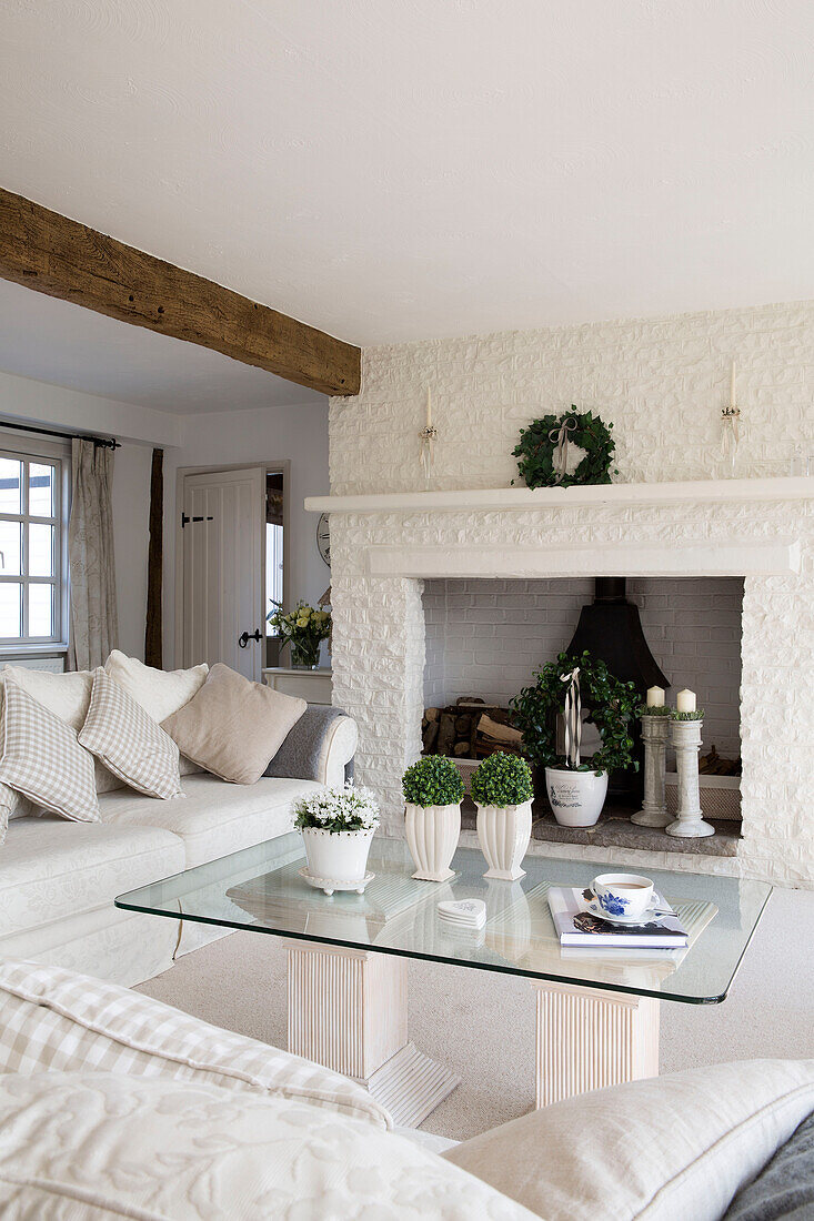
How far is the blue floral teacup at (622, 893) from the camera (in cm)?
223.6
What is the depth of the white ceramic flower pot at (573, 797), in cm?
458.2
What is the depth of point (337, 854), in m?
2.543
